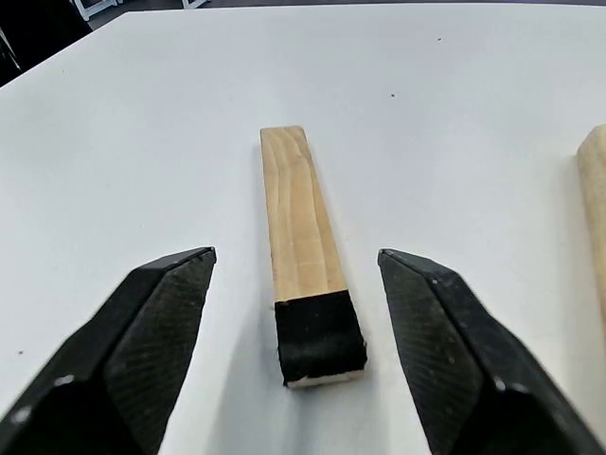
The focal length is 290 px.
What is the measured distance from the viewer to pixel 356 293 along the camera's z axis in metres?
0.112

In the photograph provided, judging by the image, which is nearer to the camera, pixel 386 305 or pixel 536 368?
pixel 536 368

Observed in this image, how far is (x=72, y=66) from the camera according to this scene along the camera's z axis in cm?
27.4

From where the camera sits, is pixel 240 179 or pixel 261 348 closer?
pixel 261 348

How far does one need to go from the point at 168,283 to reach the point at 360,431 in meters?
0.069

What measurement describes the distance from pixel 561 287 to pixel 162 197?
18.3cm

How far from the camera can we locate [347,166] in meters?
0.157

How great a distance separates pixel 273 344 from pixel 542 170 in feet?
0.508

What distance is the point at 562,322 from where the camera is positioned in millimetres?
100

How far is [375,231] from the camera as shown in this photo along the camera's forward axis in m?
0.129

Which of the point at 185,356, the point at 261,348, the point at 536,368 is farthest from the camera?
the point at 261,348

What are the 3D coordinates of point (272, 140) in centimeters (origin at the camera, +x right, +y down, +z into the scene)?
(-1.7, -5.6, 15.9)

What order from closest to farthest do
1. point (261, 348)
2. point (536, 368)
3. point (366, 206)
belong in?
point (536, 368) < point (261, 348) < point (366, 206)

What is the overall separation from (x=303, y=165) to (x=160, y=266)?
0.092 m

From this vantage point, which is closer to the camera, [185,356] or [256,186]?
[185,356]

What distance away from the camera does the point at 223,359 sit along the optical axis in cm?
10.0

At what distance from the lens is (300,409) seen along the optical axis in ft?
0.294

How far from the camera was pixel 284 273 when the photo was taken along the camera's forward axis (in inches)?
4.22

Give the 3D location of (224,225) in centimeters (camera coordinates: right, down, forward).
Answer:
(-3.8, -0.8, 13.9)

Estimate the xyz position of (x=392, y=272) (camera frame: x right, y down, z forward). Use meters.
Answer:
(0.027, 0.009, 0.086)

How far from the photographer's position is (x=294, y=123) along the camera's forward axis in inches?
7.28

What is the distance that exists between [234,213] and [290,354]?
0.078 metres

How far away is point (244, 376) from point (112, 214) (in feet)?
0.366
